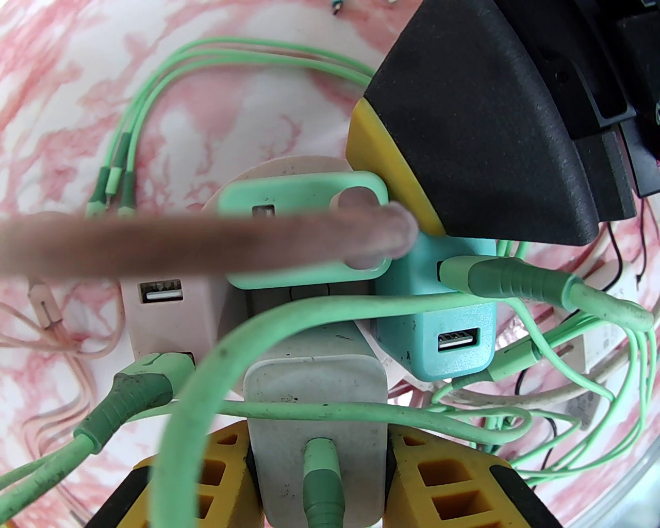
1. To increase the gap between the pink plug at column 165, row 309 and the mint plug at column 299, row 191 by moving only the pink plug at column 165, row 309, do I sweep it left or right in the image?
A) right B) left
B
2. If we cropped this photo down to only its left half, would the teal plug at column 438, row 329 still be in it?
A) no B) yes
A
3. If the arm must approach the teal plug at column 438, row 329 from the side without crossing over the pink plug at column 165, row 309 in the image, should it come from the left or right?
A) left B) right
B
